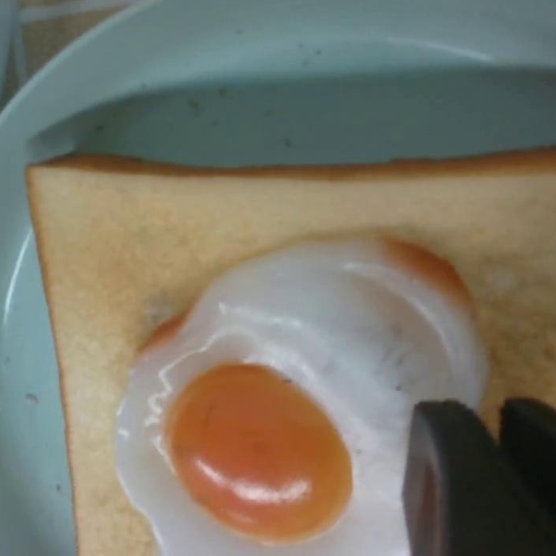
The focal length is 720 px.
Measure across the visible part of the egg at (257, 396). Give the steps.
True size ≈ 7.2 cm
Opposite edges: (124, 396), (481, 396)
Apparent size = 481 − 124 = 357 px
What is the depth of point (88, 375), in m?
0.16
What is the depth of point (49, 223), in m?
0.15
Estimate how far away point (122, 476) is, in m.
0.16
